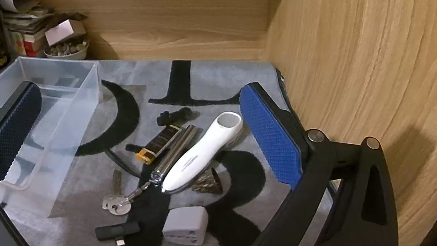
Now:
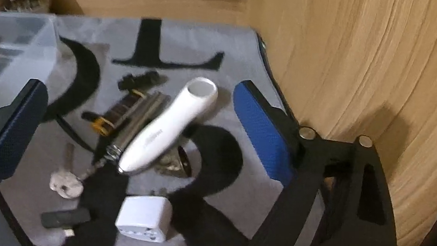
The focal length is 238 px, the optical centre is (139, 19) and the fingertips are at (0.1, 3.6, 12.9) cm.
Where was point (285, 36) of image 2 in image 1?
[300, 68]
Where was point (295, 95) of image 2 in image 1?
[310, 118]
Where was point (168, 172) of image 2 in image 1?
[203, 189]
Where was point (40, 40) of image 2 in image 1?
[83, 83]
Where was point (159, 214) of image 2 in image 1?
[199, 219]
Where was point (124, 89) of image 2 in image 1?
[162, 124]
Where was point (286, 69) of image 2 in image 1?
[302, 97]
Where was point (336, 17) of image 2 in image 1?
[339, 49]
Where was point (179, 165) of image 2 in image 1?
[212, 183]
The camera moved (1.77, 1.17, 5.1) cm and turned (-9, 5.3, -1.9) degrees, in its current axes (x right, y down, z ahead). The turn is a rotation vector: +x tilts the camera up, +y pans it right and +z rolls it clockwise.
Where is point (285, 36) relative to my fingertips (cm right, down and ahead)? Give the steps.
Same point in image 1: (300, 68)
Lens distortion: too large to triangulate
Estimated depth ≈ 28.6 cm
Right of the camera ≈ 20.4 cm
Down from the camera ≈ 2.3 cm
From the fingertips = (right, down, depth) − fingertips = (20.4, 2.3, 28.6) − (0.1, 3.6, 12.9) = (20.3, -1.3, 15.7) cm
Is that point where the fingertips would close? no
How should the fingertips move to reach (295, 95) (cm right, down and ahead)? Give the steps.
Same point in image 1: (310, 118)
Lens distortion: too large to triangulate
Estimated depth ≈ 24.1 cm
Right of the camera ≈ 19.7 cm
Down from the camera ≈ 9.6 cm
From the fingertips = (right, down, depth) − fingertips = (19.7, 9.6, 24.1) − (0.1, 3.6, 12.9) = (19.6, 6.0, 11.2) cm
Is that point where the fingertips would close? no
